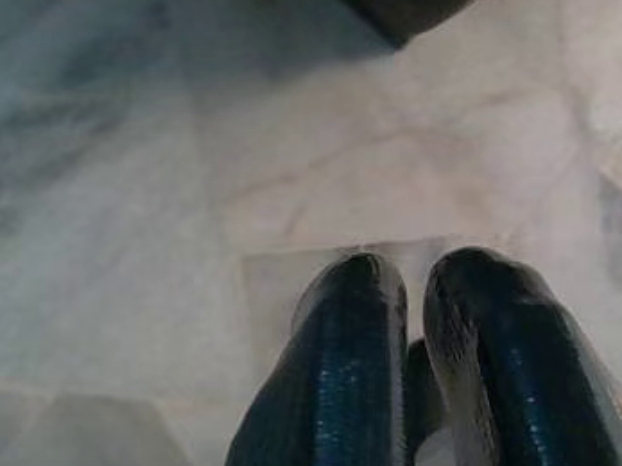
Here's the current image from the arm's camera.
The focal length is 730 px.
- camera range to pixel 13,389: 0.66 m.
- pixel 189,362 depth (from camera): 0.65 m.
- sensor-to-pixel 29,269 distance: 0.67 m.
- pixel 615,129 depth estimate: 0.67 m.
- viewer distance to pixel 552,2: 0.69 m.
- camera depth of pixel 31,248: 0.67 m.
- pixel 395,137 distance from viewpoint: 0.68 m.
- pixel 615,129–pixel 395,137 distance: 0.21 m.
